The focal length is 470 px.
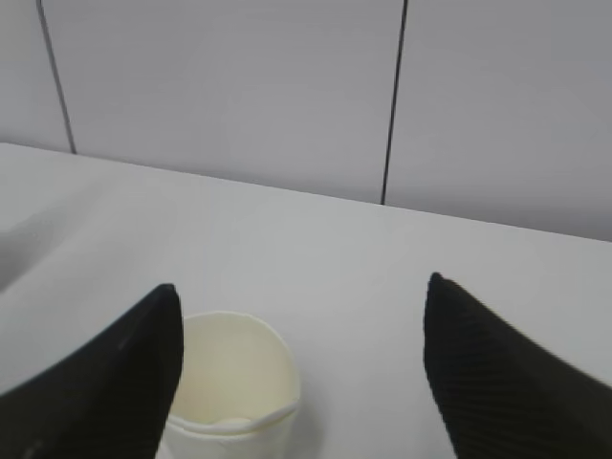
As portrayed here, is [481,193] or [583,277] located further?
[481,193]

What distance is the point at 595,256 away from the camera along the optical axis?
439mm

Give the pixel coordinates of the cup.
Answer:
(234, 386)

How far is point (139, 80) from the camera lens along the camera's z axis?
539 mm

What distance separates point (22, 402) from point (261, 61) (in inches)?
18.03

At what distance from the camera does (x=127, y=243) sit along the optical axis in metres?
0.452

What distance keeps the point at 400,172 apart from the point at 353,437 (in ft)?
0.986

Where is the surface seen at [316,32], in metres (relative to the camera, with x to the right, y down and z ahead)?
(0.008, -0.175, 0.459)

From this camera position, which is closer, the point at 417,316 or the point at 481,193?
the point at 417,316

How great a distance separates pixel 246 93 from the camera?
51.2 cm

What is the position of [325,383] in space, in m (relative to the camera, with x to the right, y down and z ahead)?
(0.012, 0.116, 0.317)

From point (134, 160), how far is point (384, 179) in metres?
0.318

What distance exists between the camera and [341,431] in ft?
0.945

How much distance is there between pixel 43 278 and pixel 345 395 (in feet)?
0.915

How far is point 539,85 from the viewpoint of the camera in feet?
1.422

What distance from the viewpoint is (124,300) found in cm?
38.6

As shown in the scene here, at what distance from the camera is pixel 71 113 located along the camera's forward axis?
1.934 ft

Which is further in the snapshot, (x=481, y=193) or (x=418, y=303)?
(x=481, y=193)
